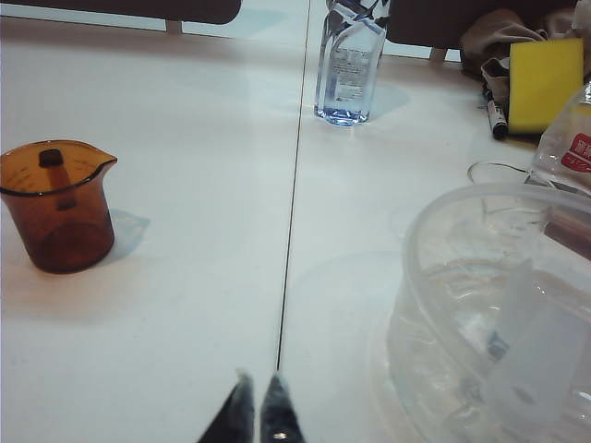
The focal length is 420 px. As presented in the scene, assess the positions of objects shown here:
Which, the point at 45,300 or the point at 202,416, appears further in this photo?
the point at 45,300

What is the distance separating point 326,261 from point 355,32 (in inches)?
9.03

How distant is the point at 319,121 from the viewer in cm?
45.1

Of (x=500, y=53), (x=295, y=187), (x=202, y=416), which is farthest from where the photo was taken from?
(x=500, y=53)

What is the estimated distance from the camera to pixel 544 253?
0.873ft

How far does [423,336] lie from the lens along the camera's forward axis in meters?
0.226

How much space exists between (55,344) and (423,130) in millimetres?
387

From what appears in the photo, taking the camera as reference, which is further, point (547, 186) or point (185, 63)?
point (185, 63)

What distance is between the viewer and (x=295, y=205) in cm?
33.0

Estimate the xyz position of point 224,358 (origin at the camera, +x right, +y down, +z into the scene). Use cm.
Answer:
(-4.0, 7.3, 22.1)

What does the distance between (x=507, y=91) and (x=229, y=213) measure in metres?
0.359

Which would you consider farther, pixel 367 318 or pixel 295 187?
pixel 295 187

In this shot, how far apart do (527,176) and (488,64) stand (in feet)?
0.632

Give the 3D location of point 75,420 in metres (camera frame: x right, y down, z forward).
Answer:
(-0.102, 0.090, 0.190)

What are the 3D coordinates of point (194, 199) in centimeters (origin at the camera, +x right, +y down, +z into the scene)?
(-8.2, -1.6, 32.5)

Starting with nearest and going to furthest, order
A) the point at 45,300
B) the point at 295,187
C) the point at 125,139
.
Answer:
the point at 45,300
the point at 295,187
the point at 125,139

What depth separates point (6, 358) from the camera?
0.689 feet

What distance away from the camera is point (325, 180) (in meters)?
0.363

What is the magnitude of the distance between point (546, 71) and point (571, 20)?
0.136 metres

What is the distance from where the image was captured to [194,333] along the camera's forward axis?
231 mm

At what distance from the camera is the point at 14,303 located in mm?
236

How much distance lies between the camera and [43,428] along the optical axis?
0.609 feet

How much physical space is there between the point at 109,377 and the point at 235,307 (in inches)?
2.88
